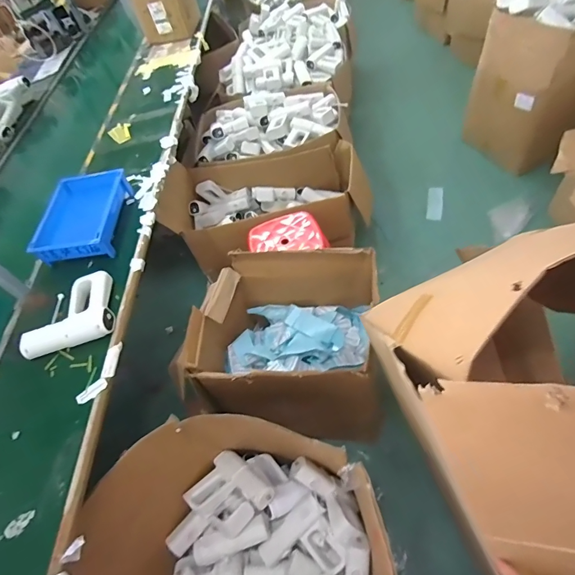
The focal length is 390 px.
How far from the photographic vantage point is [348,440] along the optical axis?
133.6 cm

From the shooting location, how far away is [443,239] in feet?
5.876

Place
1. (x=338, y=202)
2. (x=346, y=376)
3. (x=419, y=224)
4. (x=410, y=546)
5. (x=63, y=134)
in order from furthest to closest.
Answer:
(x=63, y=134), (x=419, y=224), (x=338, y=202), (x=410, y=546), (x=346, y=376)

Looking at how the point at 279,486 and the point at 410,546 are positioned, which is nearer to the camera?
the point at 279,486

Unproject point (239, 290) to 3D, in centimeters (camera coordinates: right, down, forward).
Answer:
(-16.5, 1.1, 135.7)

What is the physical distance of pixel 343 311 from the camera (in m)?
1.356

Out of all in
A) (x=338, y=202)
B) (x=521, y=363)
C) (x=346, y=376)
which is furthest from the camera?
(x=338, y=202)

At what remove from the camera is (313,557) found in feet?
3.278

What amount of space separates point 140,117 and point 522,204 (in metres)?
1.639

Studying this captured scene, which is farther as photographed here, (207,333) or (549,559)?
(207,333)

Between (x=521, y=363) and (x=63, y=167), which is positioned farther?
(x=63, y=167)

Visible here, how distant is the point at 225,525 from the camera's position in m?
1.048

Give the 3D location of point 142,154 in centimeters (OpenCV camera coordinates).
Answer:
(-50.8, -46.7, 136.9)

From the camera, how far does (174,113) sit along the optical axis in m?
1.515

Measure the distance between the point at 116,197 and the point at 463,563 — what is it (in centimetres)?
152.6

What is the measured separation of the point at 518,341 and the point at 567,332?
595mm

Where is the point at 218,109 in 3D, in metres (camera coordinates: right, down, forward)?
(-0.354, -0.912, 2.003)

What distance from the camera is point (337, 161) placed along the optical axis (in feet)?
5.663

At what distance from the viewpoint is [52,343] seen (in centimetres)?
92.1

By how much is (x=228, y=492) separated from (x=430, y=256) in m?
1.273

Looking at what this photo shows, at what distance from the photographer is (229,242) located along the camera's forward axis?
1608 millimetres

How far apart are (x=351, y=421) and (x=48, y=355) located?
93.4cm

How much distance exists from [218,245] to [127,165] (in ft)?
1.452
